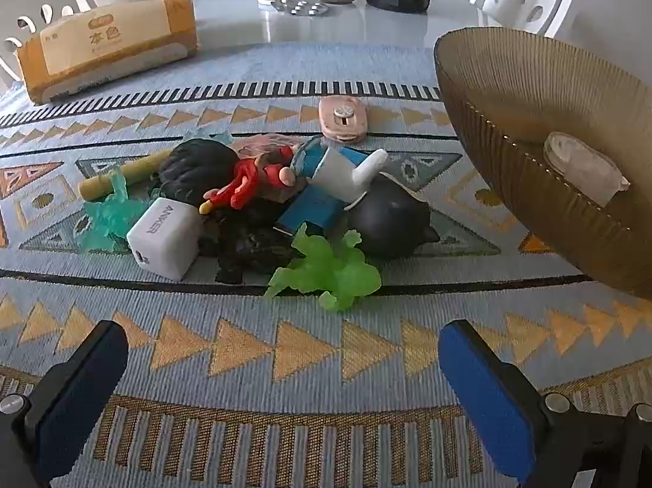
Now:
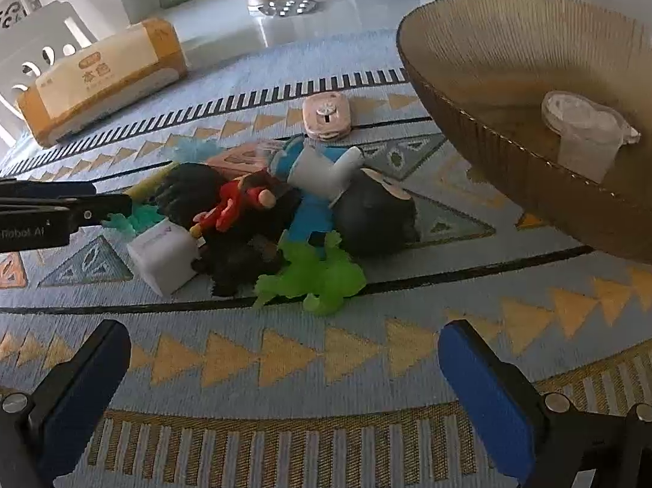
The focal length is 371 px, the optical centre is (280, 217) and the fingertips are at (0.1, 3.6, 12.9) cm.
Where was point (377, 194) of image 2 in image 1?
[403, 197]
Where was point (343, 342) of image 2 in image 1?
[359, 339]
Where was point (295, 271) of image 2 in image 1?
[309, 266]
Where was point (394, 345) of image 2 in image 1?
[409, 346]
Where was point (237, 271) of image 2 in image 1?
[245, 259]
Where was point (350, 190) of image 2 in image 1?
[371, 193]
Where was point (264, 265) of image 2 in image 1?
[274, 256]
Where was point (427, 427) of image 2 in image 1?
[440, 426]
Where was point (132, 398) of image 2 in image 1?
[129, 382]
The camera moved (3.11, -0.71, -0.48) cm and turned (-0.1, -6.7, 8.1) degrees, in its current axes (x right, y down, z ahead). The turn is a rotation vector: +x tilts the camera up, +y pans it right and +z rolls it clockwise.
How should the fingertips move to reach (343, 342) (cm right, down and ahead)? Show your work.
Match in image 1: (359, 339)
Lens distortion: small
Corrected for the turn = (359, 339) rotated by (0.1, 6.7, -8.1) degrees = (423, 327)
Parallax in x = 423 − 343 = 80 px
Pixels from centre = 423 − 280 = 143 px
Depth = (focal length × move right − pixels from centre × move ahead) / parallax = (371 × 3.11 − 143 × (-0.48)) / 80 = (1153.81 − (-68.64)) / 80 = 1222.45 / 80 = 15.3 cm
Right of the camera ≈ 2.7 cm
Down from the camera ≈ 5.4 cm
Offset = (right, down, depth) − fingertips = (2.7, 5.4, 15.3) − (0.1, 3.6, 12.9) = (2.6, 1.8, 2.4) cm
Between the fingers? no
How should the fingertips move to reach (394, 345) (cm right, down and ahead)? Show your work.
Match in image 1: (409, 346)
Lens distortion: large, but it mostly cancels out here
Corrected for the turn = (409, 346) rotated by (0.1, 6.7, -8.1) degrees = (478, 328)
Parallax in x = 478 − 394 = 84 px
Pixels from centre = 478 − 280 = 198 px
Depth = (focal length × move right − pixels from centre × move ahead) / parallax = (371 × 3.11 − 198 × (-0.48)) / 84 = (1153.81 − (-95.04)) / 84 = 1248.85 / 84 = 14.9 cm
Right of the camera ≈ 4.9 cm
Down from the camera ≈ 5.5 cm
Offset = (right, down, depth) − fingertips = (4.9, 5.5, 14.9) − (0.1, 3.6, 12.9) = (4.8, 1.9, 2.0) cm
Between the fingers? no
